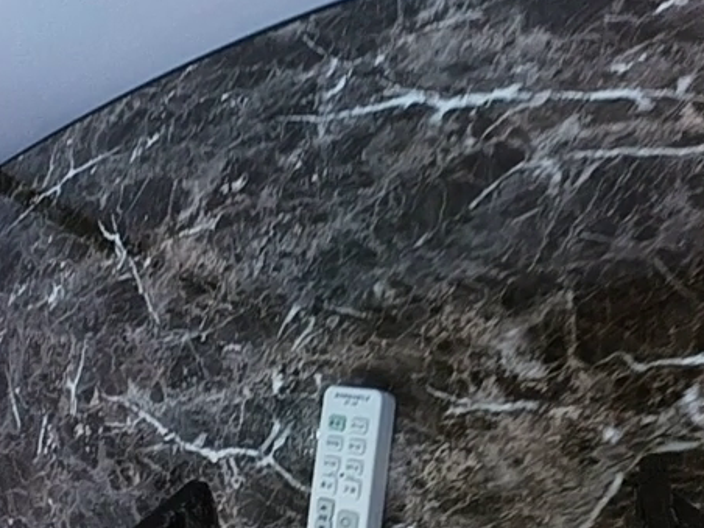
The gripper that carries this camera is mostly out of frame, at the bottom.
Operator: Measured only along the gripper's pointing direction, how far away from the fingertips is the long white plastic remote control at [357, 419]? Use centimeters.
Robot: 13.7 cm.
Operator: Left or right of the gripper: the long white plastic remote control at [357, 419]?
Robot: Left.
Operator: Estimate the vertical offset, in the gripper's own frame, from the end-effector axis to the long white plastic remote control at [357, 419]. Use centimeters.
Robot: 10.9 cm down.
